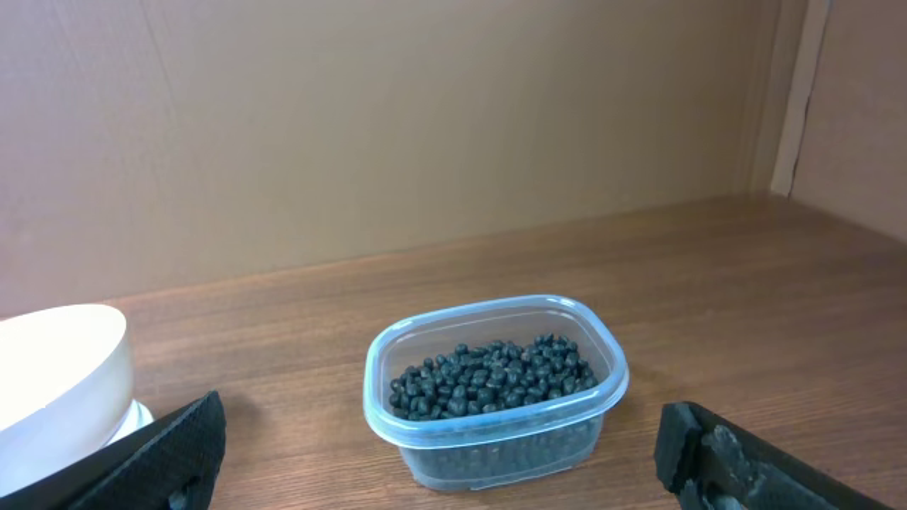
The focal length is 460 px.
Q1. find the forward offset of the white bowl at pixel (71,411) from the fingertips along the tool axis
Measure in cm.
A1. roughly 13.5 cm

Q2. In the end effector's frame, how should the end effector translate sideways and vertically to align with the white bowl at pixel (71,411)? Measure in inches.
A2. 8.9 in to the left, 5.0 in down

